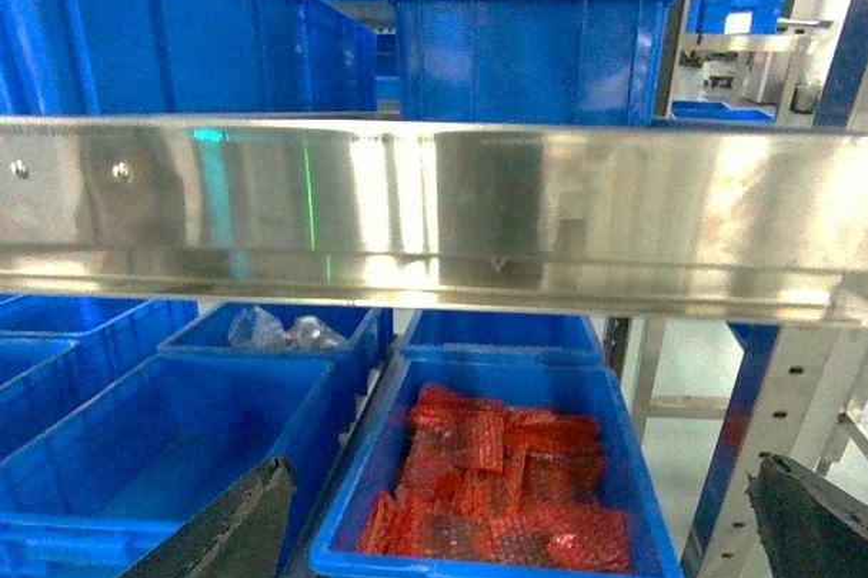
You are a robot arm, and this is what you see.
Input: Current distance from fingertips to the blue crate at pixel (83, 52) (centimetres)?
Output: Close to 43.2 cm.
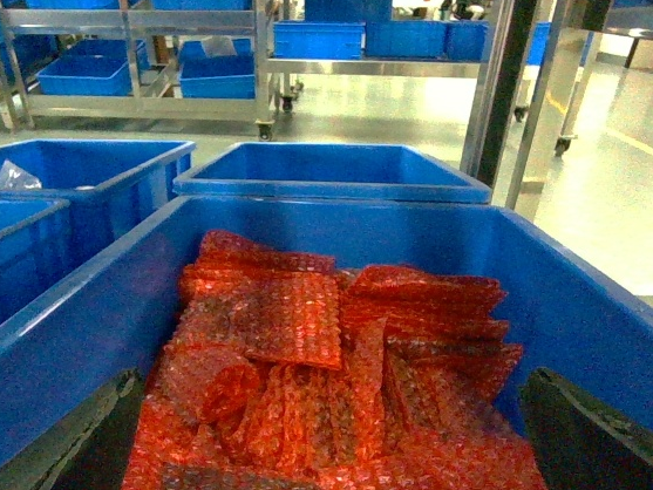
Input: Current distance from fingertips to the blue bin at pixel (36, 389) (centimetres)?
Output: Close to 19.8 cm.
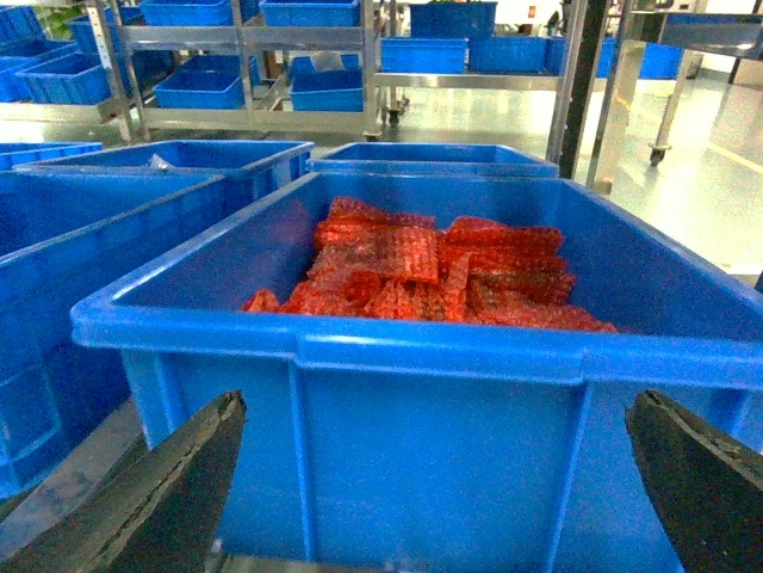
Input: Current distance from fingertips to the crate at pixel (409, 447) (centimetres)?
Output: Close to 14.5 cm.
